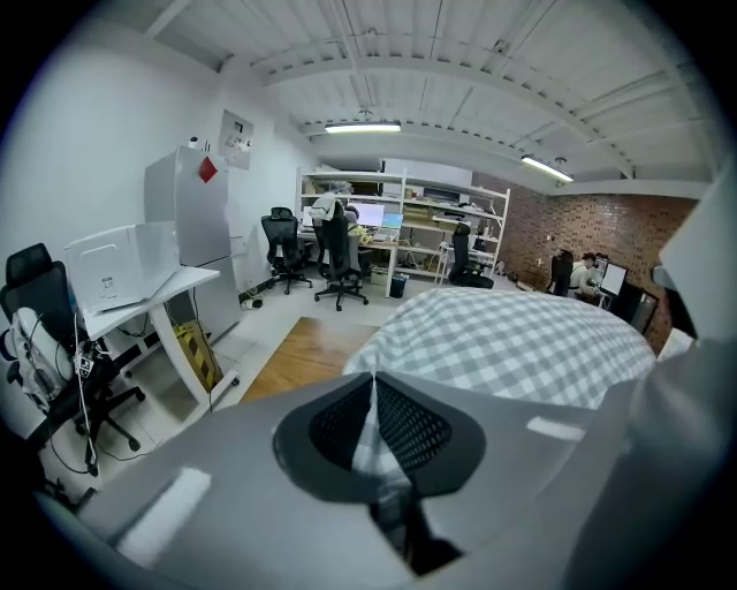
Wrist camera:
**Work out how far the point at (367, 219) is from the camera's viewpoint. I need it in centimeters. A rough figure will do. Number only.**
246

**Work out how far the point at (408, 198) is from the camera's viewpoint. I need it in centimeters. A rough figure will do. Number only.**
266

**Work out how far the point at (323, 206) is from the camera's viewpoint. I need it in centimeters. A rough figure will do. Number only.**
149

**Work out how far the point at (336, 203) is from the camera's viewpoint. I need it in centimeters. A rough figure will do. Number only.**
151

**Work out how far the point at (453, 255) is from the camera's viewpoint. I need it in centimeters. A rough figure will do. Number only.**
241

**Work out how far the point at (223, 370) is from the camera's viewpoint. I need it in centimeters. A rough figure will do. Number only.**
91

